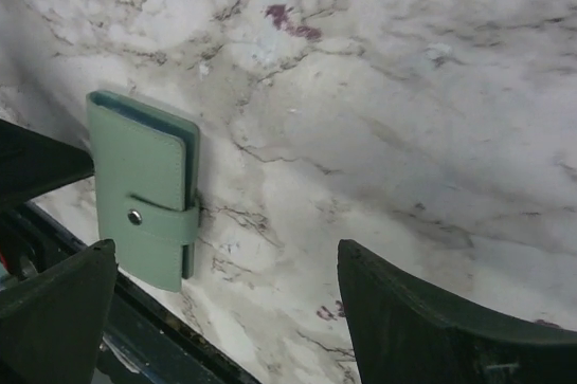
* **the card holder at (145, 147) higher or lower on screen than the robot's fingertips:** higher
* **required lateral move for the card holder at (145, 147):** left
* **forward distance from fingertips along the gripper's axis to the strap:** 5.1 centimetres
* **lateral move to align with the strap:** left: 3.3 centimetres
